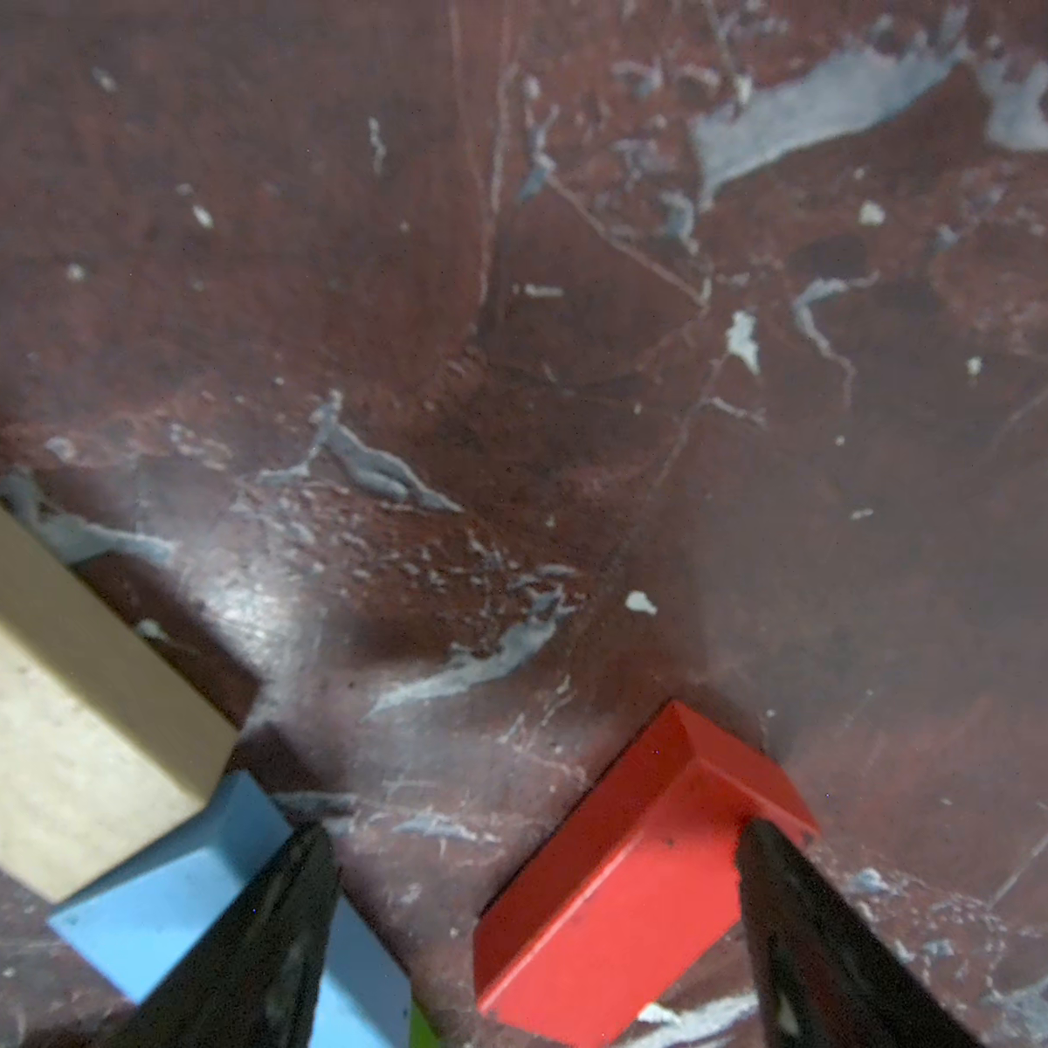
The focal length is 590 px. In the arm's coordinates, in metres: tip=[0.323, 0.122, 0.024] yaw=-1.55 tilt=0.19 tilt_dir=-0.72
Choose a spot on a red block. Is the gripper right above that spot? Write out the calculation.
Red block: pixel (623, 870)
Spot straight below the gripper: (527, 789)
Error right in the image ≈ 0.014 m
Error up in the image ≈ -0.004 m
Image right, in the arm's axes = (cos(yaw), sin(yaw)) = (cos(-1.55), sin(-1.55)) = (0.021, -1.000)
Image up, in the arm's axes = (-sin(yaw), cos(yaw)) = (1.000, 0.021)
Move = error right × image right + error up × image up = 0.014 × (0.021, -1.000) + (-0.004) × (1.000, 0.021) = (-0.004, -0.014) m
Goal = tip + move = (0.323, 0.122) + (-0.004, -0.014) = (0.319, 0.108) m
Distance to move = √((-0.004)² + (-0.014)²) = 0.015 m
Lined up (within 0.02 m)? 0.015 < 0.02, so yes
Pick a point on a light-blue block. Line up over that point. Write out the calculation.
Light-blue block: pixel (161, 900)
Spot straight below the gripper: (527, 789)
Error right in the image ≈ -0.057 m
Error up in the image ≈ -0.001 m
Image right, in the arm's axes = (cos(yaw), sin(yaw)) = (cos(-1.55), sin(-1.55)) = (0.021, -1.000)
Image up, in the arm's axes = (-sin(yaw), cos(yaw)) = (1.000, 0.021)
Move = error right × image right + error up × image up = -0.057 × (0.021, -1.000) + (-0.001) × (1.000, 0.021) = (-0.002, 0.057) m
Goal = tip + move = (0.323, 0.122) + (-0.002, 0.057) = (0.321, 0.179) m
Distance to move = √((-0.002)² + 0.057²) = 0.057 m
Lined up before moving (within 0.02 m)? 0.057 ≥ 0.02, so no
